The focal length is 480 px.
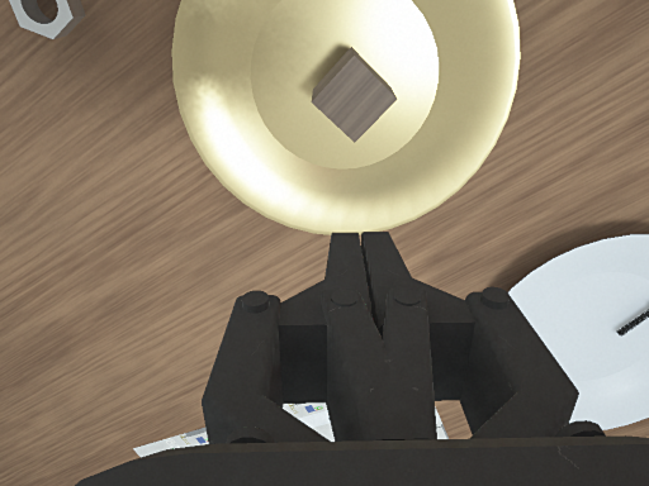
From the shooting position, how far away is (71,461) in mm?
496

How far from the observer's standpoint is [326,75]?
30.0cm

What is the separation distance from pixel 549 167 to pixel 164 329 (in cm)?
32.7

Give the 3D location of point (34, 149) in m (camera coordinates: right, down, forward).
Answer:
(-0.199, -0.064, 0.333)

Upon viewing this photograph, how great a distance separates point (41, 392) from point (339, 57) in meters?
0.400

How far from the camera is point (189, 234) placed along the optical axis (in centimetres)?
36.5

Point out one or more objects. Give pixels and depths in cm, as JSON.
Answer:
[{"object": "bolt", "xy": [633, 323], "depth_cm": 39.0}, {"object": "plate", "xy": [297, 151], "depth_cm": 32.8}, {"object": "cube", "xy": [353, 95], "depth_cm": 27.5}, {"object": "nut", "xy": [43, 23], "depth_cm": 28.0}]

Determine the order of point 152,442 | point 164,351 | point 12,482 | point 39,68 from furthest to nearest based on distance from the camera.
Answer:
point 12,482
point 152,442
point 164,351
point 39,68

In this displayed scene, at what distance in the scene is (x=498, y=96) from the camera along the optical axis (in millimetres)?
296

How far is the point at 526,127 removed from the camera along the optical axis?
323mm

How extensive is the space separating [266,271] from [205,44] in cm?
17.0

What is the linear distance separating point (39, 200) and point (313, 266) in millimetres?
206

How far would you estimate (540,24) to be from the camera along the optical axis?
292 mm

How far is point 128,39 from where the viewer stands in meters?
0.298

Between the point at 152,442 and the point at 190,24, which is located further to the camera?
the point at 152,442

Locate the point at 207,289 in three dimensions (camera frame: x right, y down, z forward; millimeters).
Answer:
(-94, 37, 389)

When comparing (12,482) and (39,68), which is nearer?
(39,68)

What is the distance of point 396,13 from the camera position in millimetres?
286
